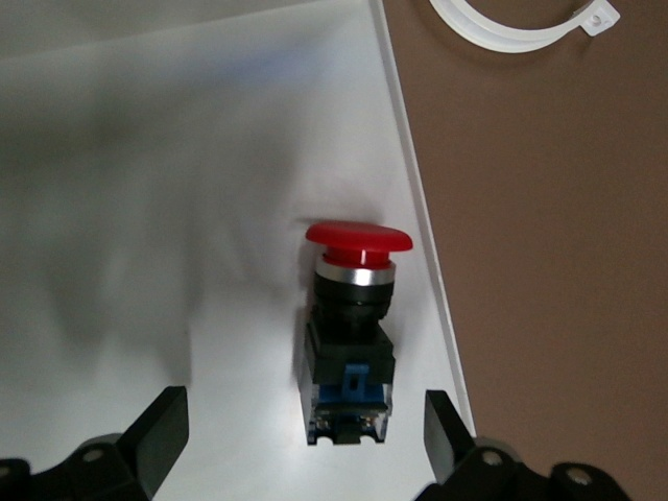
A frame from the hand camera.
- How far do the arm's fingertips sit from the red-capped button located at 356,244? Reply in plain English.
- The gap is 6.9 centimetres.
